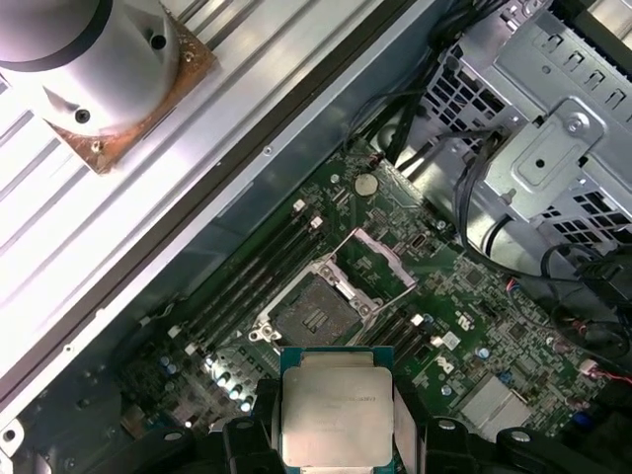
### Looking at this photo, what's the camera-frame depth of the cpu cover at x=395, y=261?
28.2 cm.

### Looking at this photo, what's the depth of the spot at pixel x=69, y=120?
34.0 cm.

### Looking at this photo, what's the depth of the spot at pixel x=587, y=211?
29.2 cm.

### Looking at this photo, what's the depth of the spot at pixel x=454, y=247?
33.9 cm.

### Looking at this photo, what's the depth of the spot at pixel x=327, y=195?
34.4 cm.

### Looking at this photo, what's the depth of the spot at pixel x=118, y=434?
27.6 cm.

